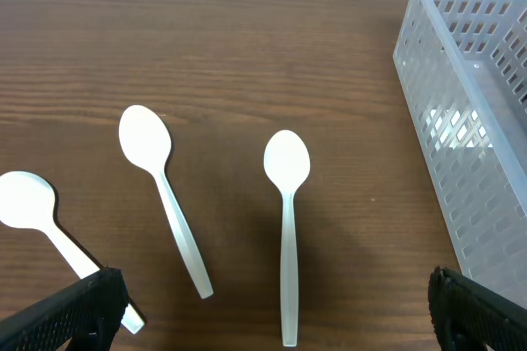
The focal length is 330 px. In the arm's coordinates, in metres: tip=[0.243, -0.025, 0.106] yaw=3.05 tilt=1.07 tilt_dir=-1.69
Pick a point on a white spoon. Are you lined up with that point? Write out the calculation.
White spoon: pixel (23, 196)
Going straight down, the gripper lands at: (261, 344)
Offset right in the picture ≈ -0.176 m
Offset up in the picture ≈ 0.094 m
Picture right, in the arm's axes = (cos(yaw), sin(yaw)) = (cos(3.05), sin(3.05)) = (-0.996, 0.091)
Picture up, in the arm's axes = (-sin(yaw), cos(yaw)) = (-0.091, -0.996)
Move = offset right × picture right + offset up × picture up = -0.176 × (-0.996, 0.091) + 0.094 × (-0.091, -0.996) = (0.167, -0.110) m
New position = tip + move = (0.243, -0.025) + (0.167, -0.110) = (0.410, -0.135) m
Length of the move = √(0.167² + (-0.110)²) = 0.200 m
Lined up (within 0.02 m)? 0.200 ≥ 0.02, so no
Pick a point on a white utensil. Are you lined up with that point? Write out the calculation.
White utensil: pixel (145, 139)
Going straight down, the gripper lands at: (261, 344)
Offset right in the picture ≈ -0.098 m
Offset up in the picture ≈ 0.148 m
Picture right, in the arm's axes = (cos(yaw), sin(yaw)) = (cos(3.05), sin(3.05)) = (-0.996, 0.091)
Picture up, in the arm's axes = (-sin(yaw), cos(yaw)) = (-0.091, -0.996)
Move = offset right × picture right + offset up × picture up = -0.098 × (-0.996, 0.091) + 0.148 × (-0.091, -0.996) = (0.084, -0.156) m
New position = tip + move = (0.243, -0.025) + (0.084, -0.156) = (0.327, -0.181) m
Length of the move = √(0.084² + (-0.156)²) = 0.177 m
Lined up (within 0.02 m)? 0.177 ≥ 0.02, so no
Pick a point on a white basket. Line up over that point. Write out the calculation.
White basket: pixel (492, 56)
Going straight down, the gripper lands at: (261, 344)
Offset right in the picture ≈ 0.239 m
Offset up in the picture ≈ 0.272 m
Picture right, in the arm's axes = (cos(yaw), sin(yaw)) = (cos(3.05), sin(3.05)) = (-0.996, 0.091)
Picture up, in the arm's axes = (-sin(yaw), cos(yaw)) = (-0.091, -0.996)
Move = offset right × picture right + offset up × picture up = 0.239 × (-0.996, 0.091) + 0.272 × (-0.091, -0.996) = (-0.263, -0.249) m
New position = tip + move = (0.243, -0.025) + (-0.263, -0.249) = (-0.020, -0.274) m
Length of the move = √((-0.263)² + (-0.249)²) = 0.362 m
Lined up to begin with (within 0.02 m)? 0.362 ≥ 0.02, so no
